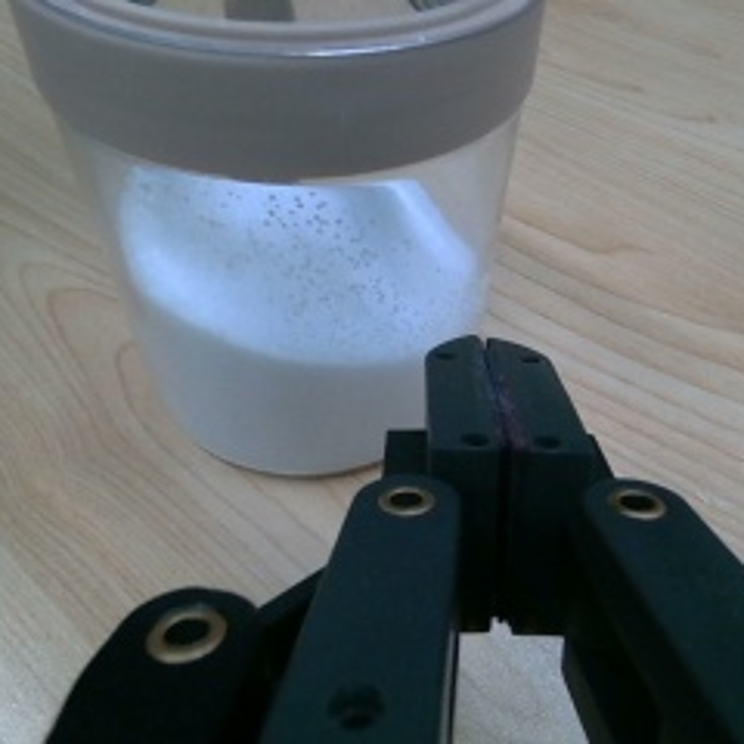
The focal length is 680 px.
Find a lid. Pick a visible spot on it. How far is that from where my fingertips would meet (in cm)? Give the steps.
Where the fingertips would meet: pixel (480, 411), depth ~ 11.2 cm
Lid: pixel (243, 88), depth ~ 7.8 cm
Forward = object depth - fingertip depth = 7.8 - 11.2 = -3.4 cm
Right of the fingertips ~ -3.0 cm
Down from the fingertips ~ -4.0 cm
Distance = sqrt(forward**2 + right**2 + down**2) = sqrt((-3.4)**2 + (-3.0)**2 + (-4.0)**2) = 6.0 cm
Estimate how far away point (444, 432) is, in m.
0.08
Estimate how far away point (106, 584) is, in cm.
12.7
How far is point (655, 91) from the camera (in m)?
0.28
